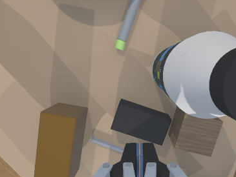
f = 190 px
1. The bottle at [235, 80] is how far from the camera, in centimeters? Number only.
6.2
2. Identify the one closer to the camera: the spot at pixel [3, 101] or the block at [141, 122].
block at [141, 122]
3. In this picture, how far from the camera is the pen at [134, 4], in centimeters? Number only.
21.3
4. What's the distance between the bottle at [235, 80] and the block at [141, 122], in centimeters? Number only.
15.6
5. What's the z-distance of the cube at [194, 133] from the camera, in centimeters? Number only.
19.4
6. How far is the cube at [194, 133] from the pen at [134, 4], in centimeters? Number only.
15.2
7. how far is the spot at pixel [3, 101] from the spot at pixel [150, 115] in real life
I need it in centimeters. Number only.
18.0
